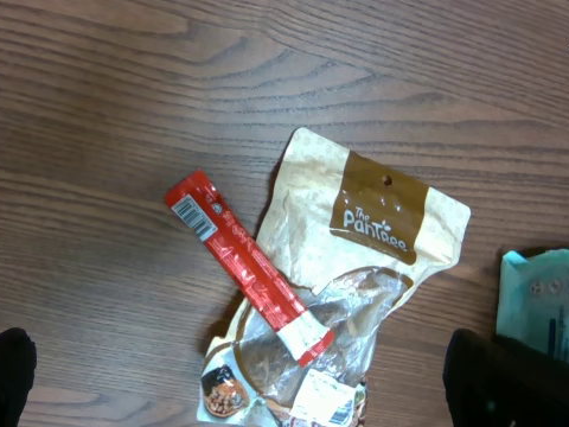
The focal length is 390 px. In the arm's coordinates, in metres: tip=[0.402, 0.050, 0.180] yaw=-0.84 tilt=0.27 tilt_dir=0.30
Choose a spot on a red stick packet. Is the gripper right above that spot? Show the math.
Red stick packet: pixel (193, 199)
Where the gripper would land: (203, 210)
Offset right in the picture ≈ -0.007 m
Offset up in the picture ≈ 0.007 m
Picture right, in the arm's axes = (cos(yaw), sin(yaw)) = (cos(-0.84), sin(-0.84)) = (0.667, -0.745)
Picture up, in the arm's axes = (-sin(yaw), cos(yaw)) = (0.745, 0.667)
Move = offset right × picture right + offset up × picture up = -0.007 × (0.667, -0.745) + 0.007 × (0.745, 0.667) = (0.001, 0.010) m
Target = tip + move = (0.402, 0.050) + (0.001, 0.010) = (0.403, 0.060) m
Distance to move = √(0.001² + 0.010²) = 0.010 m
Lined up (within 0.02 m)? 0.010 < 0.02, so yes
